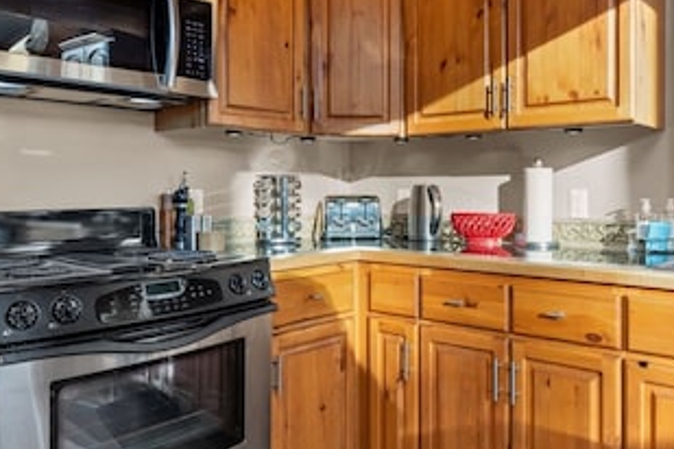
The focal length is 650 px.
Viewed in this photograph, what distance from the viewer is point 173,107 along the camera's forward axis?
2488 millimetres

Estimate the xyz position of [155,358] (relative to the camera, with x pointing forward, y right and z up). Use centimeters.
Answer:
(182, -48, -36)

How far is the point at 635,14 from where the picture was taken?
2.10m

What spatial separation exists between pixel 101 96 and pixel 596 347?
70.2 inches

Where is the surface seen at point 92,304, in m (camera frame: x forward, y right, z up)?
(1.70, -0.60, -0.19)

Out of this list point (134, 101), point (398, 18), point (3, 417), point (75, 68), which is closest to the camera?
point (3, 417)

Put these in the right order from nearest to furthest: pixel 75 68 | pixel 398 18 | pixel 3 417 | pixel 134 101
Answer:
1. pixel 3 417
2. pixel 75 68
3. pixel 134 101
4. pixel 398 18

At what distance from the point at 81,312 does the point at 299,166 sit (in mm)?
1544

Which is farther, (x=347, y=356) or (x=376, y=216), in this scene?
(x=376, y=216)

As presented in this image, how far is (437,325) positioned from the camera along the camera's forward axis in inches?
90.3

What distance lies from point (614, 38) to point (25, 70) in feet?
6.03

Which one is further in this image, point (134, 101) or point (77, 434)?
point (134, 101)

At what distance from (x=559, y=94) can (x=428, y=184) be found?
2.85 feet

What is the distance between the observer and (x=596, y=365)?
1.89m

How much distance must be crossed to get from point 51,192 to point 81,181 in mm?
111

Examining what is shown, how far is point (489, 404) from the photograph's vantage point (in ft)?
7.11

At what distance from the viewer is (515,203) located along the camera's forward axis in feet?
9.04

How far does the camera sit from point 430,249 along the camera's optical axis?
2.53 metres

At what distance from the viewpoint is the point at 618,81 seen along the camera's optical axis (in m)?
2.14

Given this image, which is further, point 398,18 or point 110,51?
point 398,18

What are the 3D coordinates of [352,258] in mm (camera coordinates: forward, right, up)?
(2478, 67, -123)

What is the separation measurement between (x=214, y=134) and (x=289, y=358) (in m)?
1.02

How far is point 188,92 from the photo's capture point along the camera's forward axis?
2.24 metres
